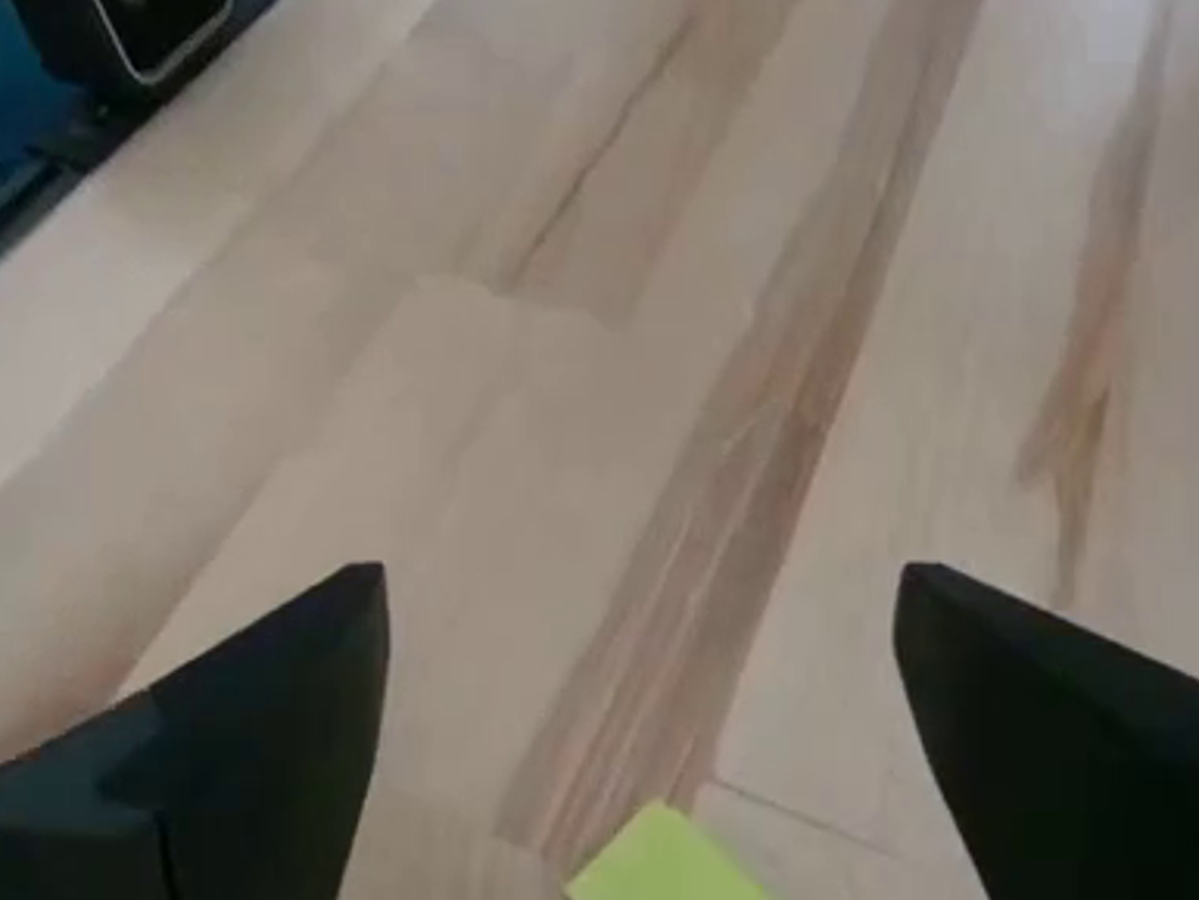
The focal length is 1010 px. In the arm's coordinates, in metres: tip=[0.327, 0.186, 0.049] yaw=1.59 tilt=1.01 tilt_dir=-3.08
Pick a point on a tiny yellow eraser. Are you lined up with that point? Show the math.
Tiny yellow eraser: pixel (668, 895)
Where the gripper would land, going straight down: (635, 781)
Gap right in the picture ≈ 0.004 m
Gap up in the picture ≈ -0.017 m
Picture right, in the arm's axes = (cos(yaw), sin(yaw)) = (cos(1.59), sin(1.59)) = (-0.019, 1.000)
Picture up, in the arm's axes = (-sin(yaw), cos(yaw)) = (-1.000, -0.019)
Move = gap right · picture right + gap up · picture up = 0.004 · (-0.019, 1.000) + (-0.017) · (-1.000, -0.019) = (0.017, 0.004) m
Goal = tip + move = (0.327, 0.186) + (0.017, 0.004) = (0.344, 0.190) m
Length of the move = √(0.017² + 0.004²) = 0.017 m
Lined up (within 0.02 m)? 0.017 < 0.02, so yes
